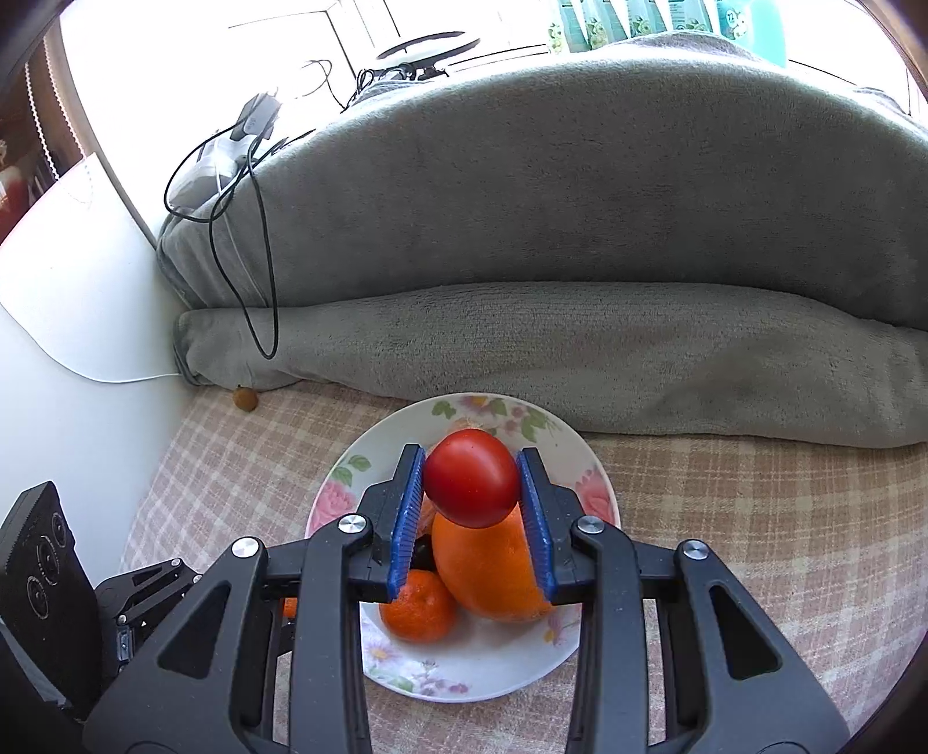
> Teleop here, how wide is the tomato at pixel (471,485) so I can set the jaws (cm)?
3.0 centimetres.
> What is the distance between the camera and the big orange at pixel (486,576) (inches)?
4.8 inches.
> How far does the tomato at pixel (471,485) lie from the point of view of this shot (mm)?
101 millimetres.
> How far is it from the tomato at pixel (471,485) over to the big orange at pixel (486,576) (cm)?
5.1 centimetres.
